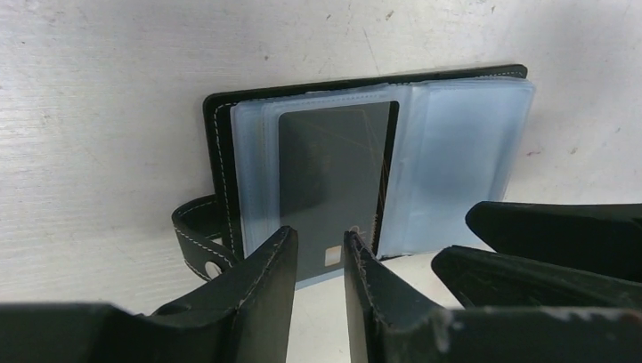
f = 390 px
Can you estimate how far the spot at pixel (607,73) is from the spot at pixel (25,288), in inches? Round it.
12 inches
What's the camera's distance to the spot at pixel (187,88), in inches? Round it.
5 inches
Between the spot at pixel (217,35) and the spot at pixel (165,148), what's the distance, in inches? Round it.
2 inches
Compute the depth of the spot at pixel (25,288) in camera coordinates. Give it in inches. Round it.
6 inches
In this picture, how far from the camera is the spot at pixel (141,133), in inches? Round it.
5 inches
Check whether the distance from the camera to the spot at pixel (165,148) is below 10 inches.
Yes
